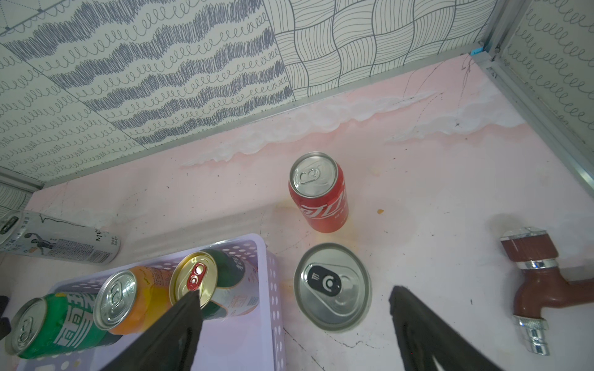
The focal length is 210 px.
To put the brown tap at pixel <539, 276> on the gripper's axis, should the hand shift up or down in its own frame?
The gripper should go down.

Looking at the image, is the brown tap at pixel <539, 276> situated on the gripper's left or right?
Right, as far as I can tell.

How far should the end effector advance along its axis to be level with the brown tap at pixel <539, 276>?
Around 8.7 cm to go.

